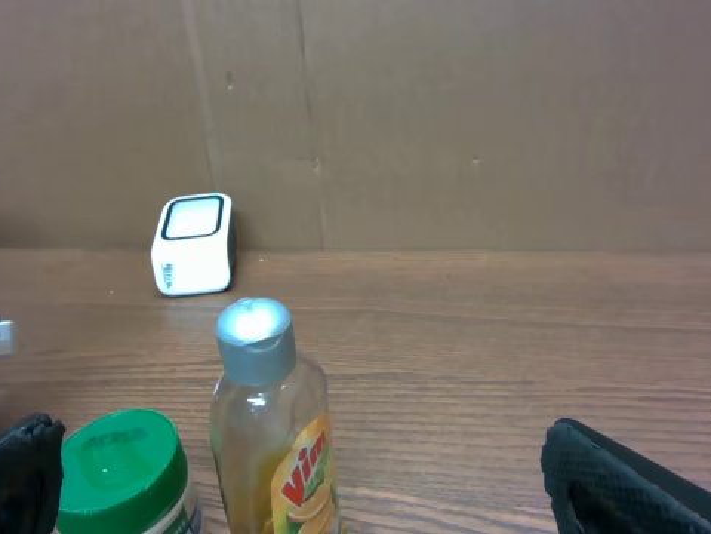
[request] Compare the depth of point (271, 365) and point (376, 88); which is closer to the camera?
[reply] point (271, 365)
[request] Where along the depth axis is point (139, 473), counting from the camera? Roughly is fine.
[reply] 22 centimetres
[request] Check if point (642, 448) is closer to camera than point (421, 49).
[reply] yes
[request] Looking at this photo, what's the depth of point (366, 104)? Roughly is fine.
[reply] 57 centimetres
[request] Range to point (138, 300)? Roughly is fine.
[reply] 56 centimetres
[request] Please give distance of point (376, 88) from point (421, 49). Roughly is fine.
[reply] 6 centimetres
